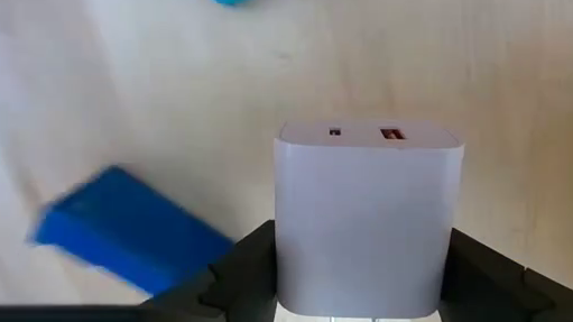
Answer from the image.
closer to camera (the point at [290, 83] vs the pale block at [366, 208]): pale block at [366, 208]
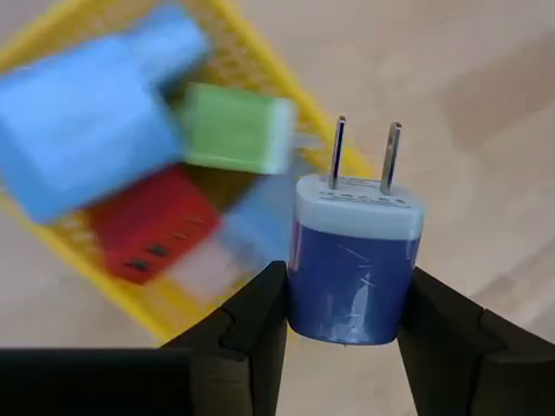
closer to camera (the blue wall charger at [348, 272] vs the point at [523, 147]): blue wall charger at [348, 272]
